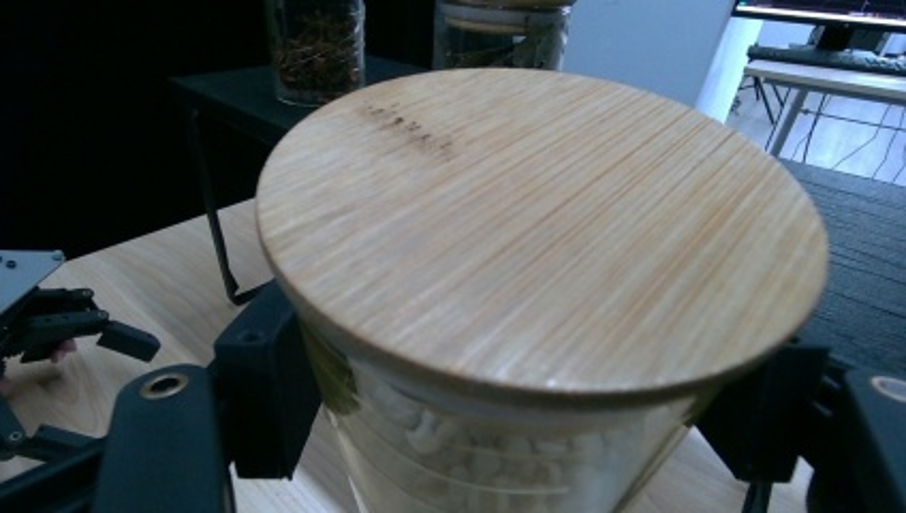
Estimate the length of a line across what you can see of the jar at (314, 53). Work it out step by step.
Real size ≈ 6.1 cm
Edge pixels: (270, 53), (362, 53)
Size in the image = 362 - 270 = 92 px
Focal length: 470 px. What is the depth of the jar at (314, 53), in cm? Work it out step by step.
Distance from the camera = focal length * real size / size in the image = 470 * 6.1 / 92 = 31.2 cm
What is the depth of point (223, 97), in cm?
32.9
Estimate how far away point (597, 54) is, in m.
1.66
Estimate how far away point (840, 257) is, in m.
0.19
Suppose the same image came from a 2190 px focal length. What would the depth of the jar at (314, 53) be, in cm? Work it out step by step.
Distance from the camera = focal length * real size / size in the image = 2190 * 6.1 / 92 = 145.2 cm
